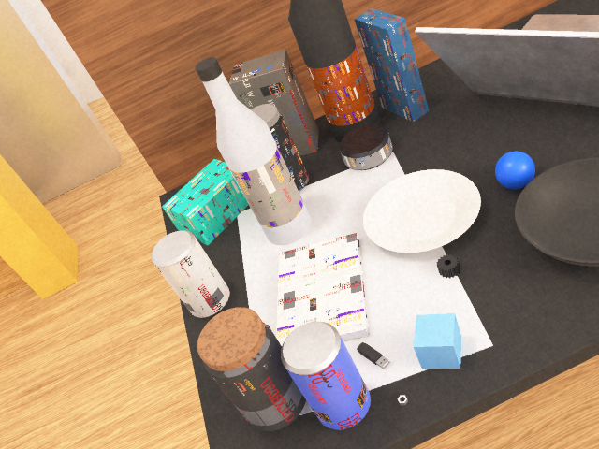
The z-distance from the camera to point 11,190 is 208.2 centimeters.
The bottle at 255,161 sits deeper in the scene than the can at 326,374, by 22.5 centimeters.
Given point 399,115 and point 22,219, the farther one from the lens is point 22,219.
